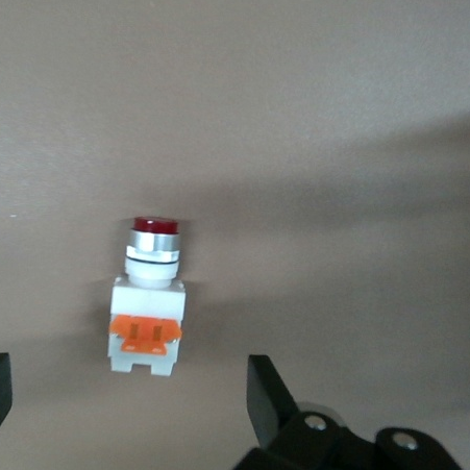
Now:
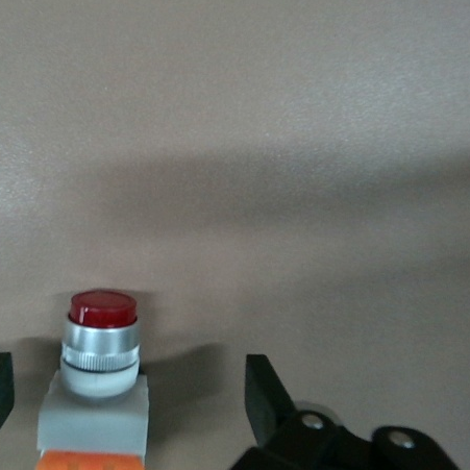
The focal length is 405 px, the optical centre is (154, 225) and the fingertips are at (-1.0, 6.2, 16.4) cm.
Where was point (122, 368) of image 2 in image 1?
[167, 262]
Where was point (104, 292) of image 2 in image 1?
[154, 218]
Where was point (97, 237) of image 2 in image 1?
[150, 185]
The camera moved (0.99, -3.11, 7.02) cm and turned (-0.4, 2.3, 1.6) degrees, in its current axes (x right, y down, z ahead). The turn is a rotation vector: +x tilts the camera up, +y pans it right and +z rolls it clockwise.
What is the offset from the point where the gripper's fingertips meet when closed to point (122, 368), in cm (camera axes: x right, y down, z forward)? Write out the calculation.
In image 1: (167, 262)
Lens distortion: small
Without the rotation = (167, 262) rotated by (0.4, -2.3, -1.6) degrees = (152, 259)
Shift in y = 259 - 368 = -109 px
Pixels from centre = 259 - 225 = 34 px
Depth = (focal length * move down - pixels from centre * move ahead) / shift = (405 * (-3.11) - 34 * 7.02) / (-109) = (-1259.55 - 238.68) / (-109) = -1498.23 / (-109) = 13.7 cm
Right of the camera = (x - centre x) * depth / focal length = (122 - 154) * 13.7 / 405 = -1.1 cm
Down from the camera = (y - centre y) * depth / focal length = (368 - 225) * 13.7 / 405 = 4.8 cm
Offset = (right, down, depth) - fingertips = (-1.1, 4.8, 13.7) - (-1.0, 6.2, 16.4) = (-0.1, -1.4, -2.7) cm
Would the fingertips close on that exact spot? maybe
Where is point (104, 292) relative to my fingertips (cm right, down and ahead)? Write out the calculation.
In image 1: (154, 218)
Lens distortion: small
Without the rotation = (154, 218) rotated by (0.4, -2.3, -1.6) degrees = (137, 215)
Shift in y = 215 - 292 = -77 px
Pixels from centre = 215 - 225 = -10 px
Depth = (focal length * move down - pixels from centre * move ahead) / shift = (405 * (-3.11) - (-10) * 7.02) / (-77) = (-1259.55 - (-70.2)) / (-77) = -1189.35 / (-77) = 15.4 cm
Right of the camera = (x - centre x) * depth / focal length = (104 - 154) * 15.4 / 405 = -1.9 cm
Down from the camera = (y - centre y) * depth / focal length = (292 - 225) * 15.4 / 405 = 2.5 cm
Offset = (right, down, depth) - fingertips = (-1.9, 2.5, 15.4) - (-1.0, 6.2, 16.4) = (-0.9, -3.7, -1.0) cm
Would the fingertips close on that exact spot? no
